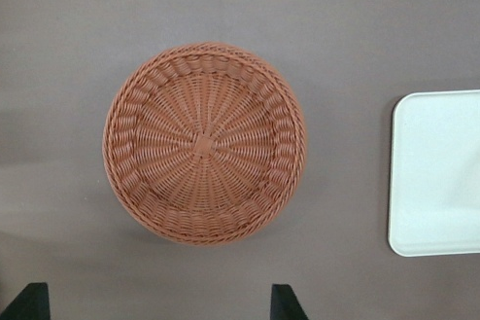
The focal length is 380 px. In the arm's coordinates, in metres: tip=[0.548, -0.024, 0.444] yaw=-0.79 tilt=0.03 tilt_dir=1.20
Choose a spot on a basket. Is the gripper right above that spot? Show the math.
Basket: pixel (204, 141)
Where the gripper would land: (185, 164)
Error right in the picture ≈ 0.030 m
Error up in the picture ≈ 0.036 m
Picture right, in the arm's axes = (cos(yaw), sin(yaw)) = (cos(-0.79), sin(-0.79)) = (0.704, -0.710)
Picture up, in the arm's axes = (-sin(yaw), cos(yaw)) = (0.710, 0.704)
Move = error right * picture right + error up * picture up = 0.030 * (0.704, -0.710) + 0.036 * (0.710, 0.704) = (0.047, 0.004) m
Goal = tip + move = (0.548, -0.024) + (0.047, 0.004) = (0.595, -0.020) m
Distance to move = sqrt(0.047^2 + 0.004^2) = 0.047 m
Lined up (within 0.02 m)? 0.047 >= 0.02, so no
